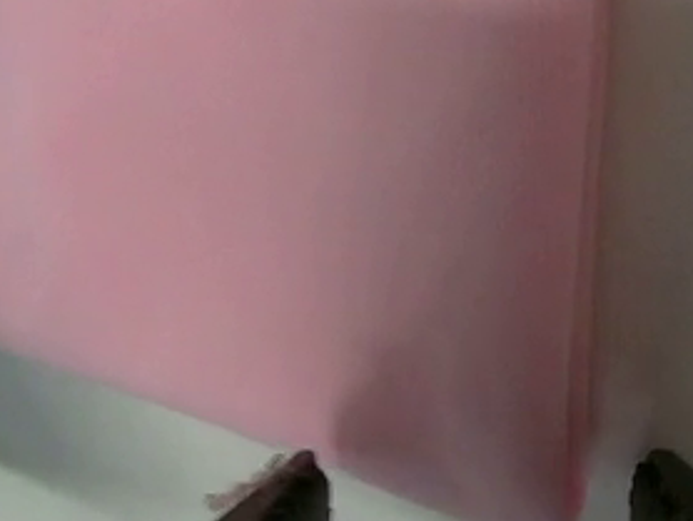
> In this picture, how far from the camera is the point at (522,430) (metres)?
0.140
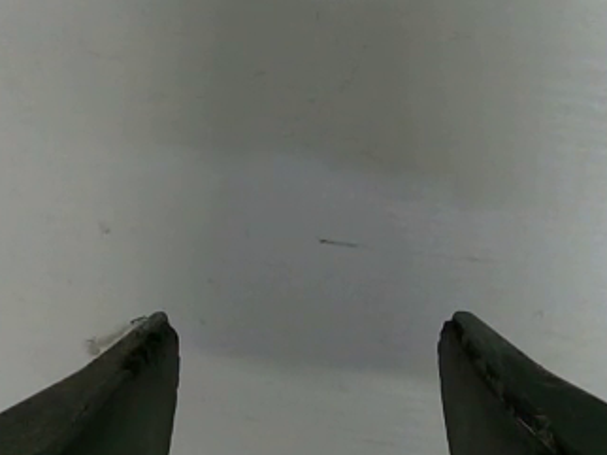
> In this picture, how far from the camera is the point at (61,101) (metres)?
0.183
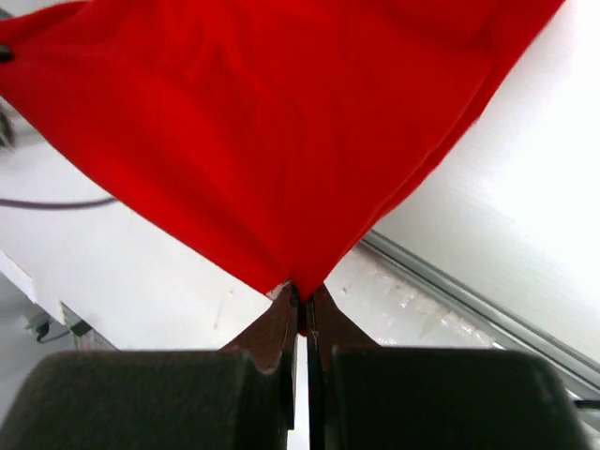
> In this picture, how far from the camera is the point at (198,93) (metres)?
0.227
